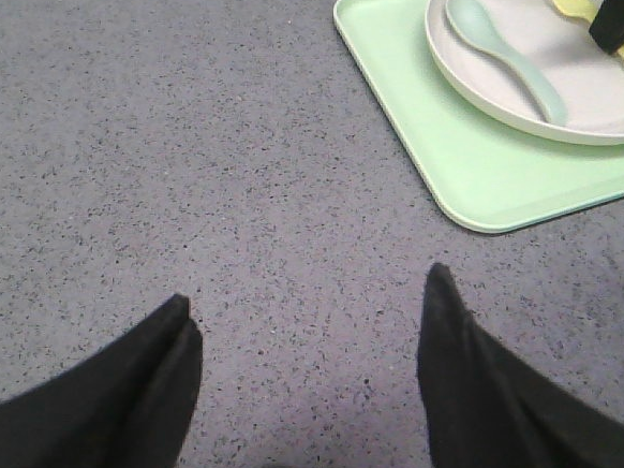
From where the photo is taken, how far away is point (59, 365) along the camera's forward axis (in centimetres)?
28.9

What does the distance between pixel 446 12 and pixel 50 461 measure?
444 millimetres

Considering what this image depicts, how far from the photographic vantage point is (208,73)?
417 millimetres

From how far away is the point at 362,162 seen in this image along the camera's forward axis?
0.369 meters

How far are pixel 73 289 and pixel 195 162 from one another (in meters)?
0.114

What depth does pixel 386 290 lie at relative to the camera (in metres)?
0.315

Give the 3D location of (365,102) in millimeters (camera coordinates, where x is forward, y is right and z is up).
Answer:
(402, 41, 101)

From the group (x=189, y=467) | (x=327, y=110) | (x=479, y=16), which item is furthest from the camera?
(x=479, y=16)

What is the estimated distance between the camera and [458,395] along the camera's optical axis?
98 millimetres

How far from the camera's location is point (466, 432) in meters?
0.093

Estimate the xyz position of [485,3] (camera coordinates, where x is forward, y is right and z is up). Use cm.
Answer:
(46.7, 15.5, 20.6)

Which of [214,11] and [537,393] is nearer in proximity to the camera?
[537,393]

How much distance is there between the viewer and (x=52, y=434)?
2.59 inches

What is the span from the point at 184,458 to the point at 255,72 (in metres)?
0.286

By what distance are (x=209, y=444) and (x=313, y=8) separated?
1.213ft

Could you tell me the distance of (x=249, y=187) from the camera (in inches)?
13.99

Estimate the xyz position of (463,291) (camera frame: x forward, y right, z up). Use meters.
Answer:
(0.314, 0.091, -0.034)

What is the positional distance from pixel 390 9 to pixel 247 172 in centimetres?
21.8

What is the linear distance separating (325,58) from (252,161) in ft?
0.405

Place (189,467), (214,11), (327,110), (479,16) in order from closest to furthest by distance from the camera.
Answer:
(189,467) < (327,110) < (479,16) < (214,11)

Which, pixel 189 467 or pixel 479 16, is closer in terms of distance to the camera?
pixel 189 467

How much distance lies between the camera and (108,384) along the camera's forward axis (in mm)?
77

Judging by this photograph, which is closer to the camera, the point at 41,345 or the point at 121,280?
the point at 41,345
